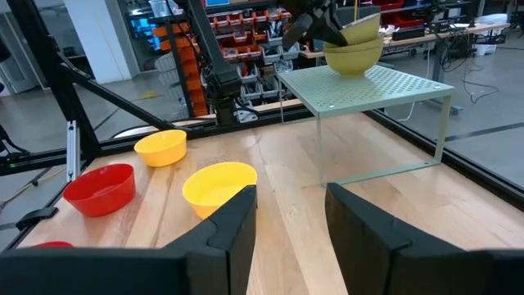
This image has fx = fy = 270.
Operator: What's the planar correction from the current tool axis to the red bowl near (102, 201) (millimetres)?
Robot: 282 to the left and 185 down
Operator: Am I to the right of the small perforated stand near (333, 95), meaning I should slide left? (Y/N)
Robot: N
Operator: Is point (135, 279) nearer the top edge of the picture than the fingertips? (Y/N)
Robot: N
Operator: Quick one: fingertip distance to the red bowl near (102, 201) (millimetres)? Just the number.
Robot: 444
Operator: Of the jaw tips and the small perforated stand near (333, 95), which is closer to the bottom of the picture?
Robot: the jaw tips
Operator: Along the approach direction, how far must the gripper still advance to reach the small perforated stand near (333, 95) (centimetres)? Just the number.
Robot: 35.6
